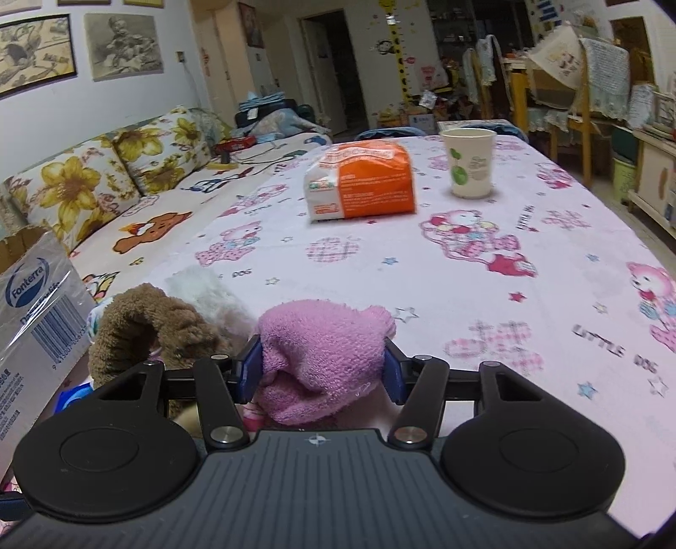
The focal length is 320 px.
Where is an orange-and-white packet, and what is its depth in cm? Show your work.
Position in the image: (362, 178)
Edge pixels: (304, 184), (412, 174)
Size in pixels = sqrt((412 - 304)^2 + (184 - 174)^2) = 108 px
Physical size ≈ 11.0 cm
Distance = focal length * physical size / size in pixels = 320 * 11.0 / 108 = 32.6 cm
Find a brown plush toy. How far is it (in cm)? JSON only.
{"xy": [142, 317], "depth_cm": 12.2}
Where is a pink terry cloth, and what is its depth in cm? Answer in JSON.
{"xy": [322, 349], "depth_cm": 11.0}
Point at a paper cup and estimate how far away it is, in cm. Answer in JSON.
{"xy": [468, 145], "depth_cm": 28.5}
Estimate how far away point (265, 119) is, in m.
1.547
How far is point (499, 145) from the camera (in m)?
0.513
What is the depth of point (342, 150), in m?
0.321
